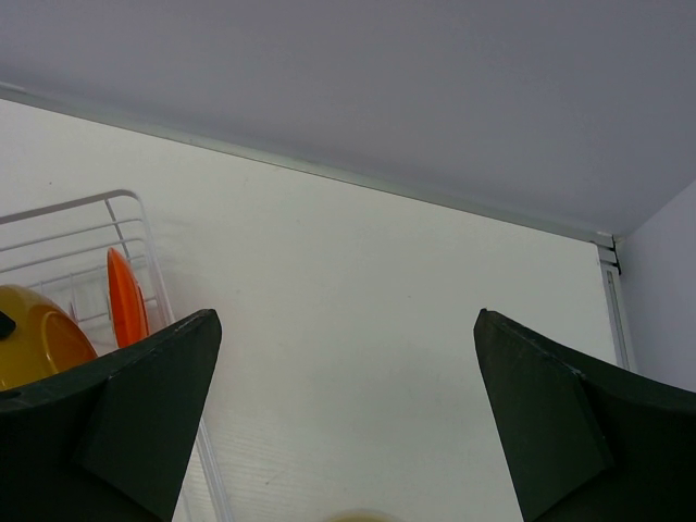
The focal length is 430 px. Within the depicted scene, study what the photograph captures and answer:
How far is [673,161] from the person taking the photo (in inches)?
21.23

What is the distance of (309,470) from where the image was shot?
0.418 m

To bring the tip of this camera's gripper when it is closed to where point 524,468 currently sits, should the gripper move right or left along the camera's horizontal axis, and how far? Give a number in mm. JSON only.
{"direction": "right", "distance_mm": 45}

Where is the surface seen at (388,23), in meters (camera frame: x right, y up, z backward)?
(0.049, 0.259, -0.468)

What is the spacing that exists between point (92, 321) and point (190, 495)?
0.711 ft

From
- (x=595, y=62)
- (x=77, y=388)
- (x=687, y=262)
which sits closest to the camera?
(x=77, y=388)

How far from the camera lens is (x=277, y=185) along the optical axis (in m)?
0.613

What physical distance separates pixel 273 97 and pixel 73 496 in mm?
574

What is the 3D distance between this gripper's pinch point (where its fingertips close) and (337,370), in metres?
0.344

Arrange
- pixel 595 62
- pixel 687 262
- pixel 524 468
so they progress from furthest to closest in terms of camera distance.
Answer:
pixel 687 262 → pixel 595 62 → pixel 524 468

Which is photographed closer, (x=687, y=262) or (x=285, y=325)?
(x=285, y=325)

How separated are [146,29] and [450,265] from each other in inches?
19.47

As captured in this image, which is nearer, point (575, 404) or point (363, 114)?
point (575, 404)

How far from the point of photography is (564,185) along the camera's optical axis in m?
0.606

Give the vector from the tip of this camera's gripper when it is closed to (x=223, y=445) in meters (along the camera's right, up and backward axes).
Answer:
(-0.119, -0.163, -0.271)

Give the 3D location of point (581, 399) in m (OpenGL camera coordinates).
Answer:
(0.044, -0.026, -0.080)

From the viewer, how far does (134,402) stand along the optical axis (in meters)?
0.092

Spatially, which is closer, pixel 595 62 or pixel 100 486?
pixel 100 486

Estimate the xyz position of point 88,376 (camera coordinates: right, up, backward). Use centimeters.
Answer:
(-5.2, -2.4, -8.7)

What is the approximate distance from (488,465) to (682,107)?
453mm

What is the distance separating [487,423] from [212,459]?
0.290 metres

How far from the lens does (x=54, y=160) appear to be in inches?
22.96

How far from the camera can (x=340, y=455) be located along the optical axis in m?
0.430

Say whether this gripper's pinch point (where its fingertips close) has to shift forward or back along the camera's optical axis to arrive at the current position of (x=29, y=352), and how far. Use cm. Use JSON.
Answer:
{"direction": "forward", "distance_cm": 12.0}

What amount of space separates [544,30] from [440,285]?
0.307 metres

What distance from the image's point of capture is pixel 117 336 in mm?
333

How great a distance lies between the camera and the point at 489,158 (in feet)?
1.950
